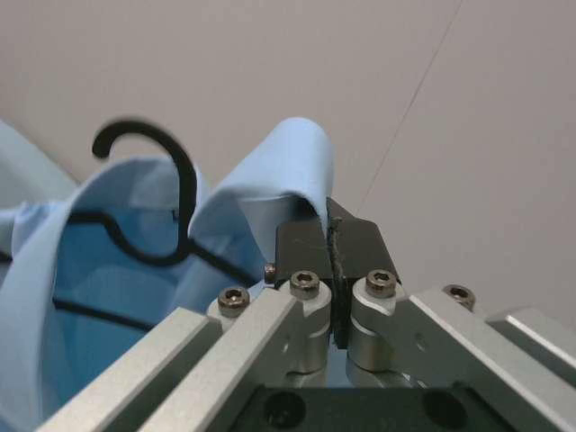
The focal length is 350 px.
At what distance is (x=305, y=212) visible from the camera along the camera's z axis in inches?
7.12

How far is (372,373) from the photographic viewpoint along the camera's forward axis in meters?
0.127

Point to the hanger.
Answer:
(190, 193)
